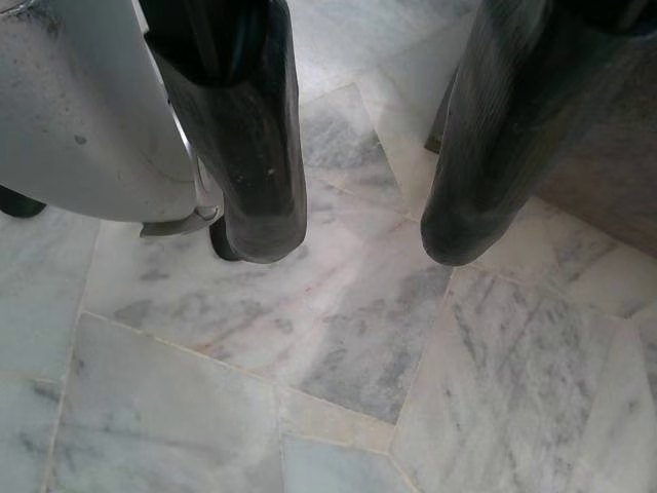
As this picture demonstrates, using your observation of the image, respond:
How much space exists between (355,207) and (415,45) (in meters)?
0.288

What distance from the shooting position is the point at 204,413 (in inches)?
23.21

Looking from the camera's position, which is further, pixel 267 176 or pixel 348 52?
pixel 348 52

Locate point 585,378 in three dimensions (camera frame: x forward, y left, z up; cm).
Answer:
(67.8, -43.1, -21.6)

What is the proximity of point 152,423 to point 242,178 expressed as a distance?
0.629m

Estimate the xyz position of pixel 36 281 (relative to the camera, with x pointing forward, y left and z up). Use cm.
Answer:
(56.3, 41.7, -4.3)

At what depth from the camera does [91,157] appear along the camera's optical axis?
150mm

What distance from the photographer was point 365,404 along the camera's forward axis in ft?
2.036

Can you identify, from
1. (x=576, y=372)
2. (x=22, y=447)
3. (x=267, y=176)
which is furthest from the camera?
(x=576, y=372)

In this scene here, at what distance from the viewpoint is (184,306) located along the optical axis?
59.1cm

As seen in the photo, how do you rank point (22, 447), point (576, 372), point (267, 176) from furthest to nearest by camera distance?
point (576, 372), point (22, 447), point (267, 176)

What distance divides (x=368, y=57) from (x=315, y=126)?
0.477 ft

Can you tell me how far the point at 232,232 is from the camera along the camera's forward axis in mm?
86

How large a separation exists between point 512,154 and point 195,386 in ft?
2.010

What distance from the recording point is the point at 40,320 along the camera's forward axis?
563mm

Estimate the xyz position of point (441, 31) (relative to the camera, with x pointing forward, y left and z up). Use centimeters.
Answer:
(66.4, -18.3, 36.5)

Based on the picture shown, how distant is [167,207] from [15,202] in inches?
18.20

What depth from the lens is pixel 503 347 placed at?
25.93 inches

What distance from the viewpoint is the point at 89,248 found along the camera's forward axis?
575mm

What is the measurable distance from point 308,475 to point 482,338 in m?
0.345

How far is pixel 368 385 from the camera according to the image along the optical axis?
62.3 cm
